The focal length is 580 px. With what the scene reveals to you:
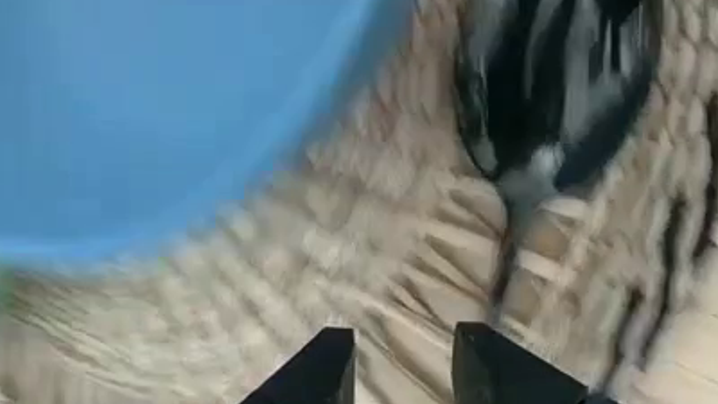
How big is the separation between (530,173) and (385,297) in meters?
0.055

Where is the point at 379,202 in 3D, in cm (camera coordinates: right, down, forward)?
(0.6, 0.0, 16.6)

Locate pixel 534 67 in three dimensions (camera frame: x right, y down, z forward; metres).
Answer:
(0.043, -0.033, 0.145)

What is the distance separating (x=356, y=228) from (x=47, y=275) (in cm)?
14.2

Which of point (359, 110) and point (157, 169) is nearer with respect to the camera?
point (157, 169)

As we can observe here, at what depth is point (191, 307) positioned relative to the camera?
0.201 m

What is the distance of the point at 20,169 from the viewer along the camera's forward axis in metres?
0.144

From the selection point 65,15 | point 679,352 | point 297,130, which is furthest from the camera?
point 65,15

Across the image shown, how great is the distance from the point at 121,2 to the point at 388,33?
0.336ft

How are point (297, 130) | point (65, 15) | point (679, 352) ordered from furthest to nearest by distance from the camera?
point (65, 15) → point (679, 352) → point (297, 130)

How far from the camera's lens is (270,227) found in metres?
0.183

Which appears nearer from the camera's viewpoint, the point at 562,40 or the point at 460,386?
the point at 460,386

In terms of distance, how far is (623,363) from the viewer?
141 millimetres

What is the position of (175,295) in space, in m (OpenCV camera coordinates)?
(-0.066, 0.033, 0.203)

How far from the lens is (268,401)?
6.9 centimetres

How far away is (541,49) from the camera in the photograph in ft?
0.473

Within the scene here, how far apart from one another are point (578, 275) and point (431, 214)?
0.041 meters

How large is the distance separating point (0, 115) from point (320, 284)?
9.9 centimetres

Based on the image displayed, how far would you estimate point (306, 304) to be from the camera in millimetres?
181

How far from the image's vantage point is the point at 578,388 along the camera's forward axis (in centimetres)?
7.4

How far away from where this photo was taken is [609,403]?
0.229 feet

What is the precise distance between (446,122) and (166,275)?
11.4 centimetres

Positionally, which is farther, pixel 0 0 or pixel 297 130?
pixel 0 0
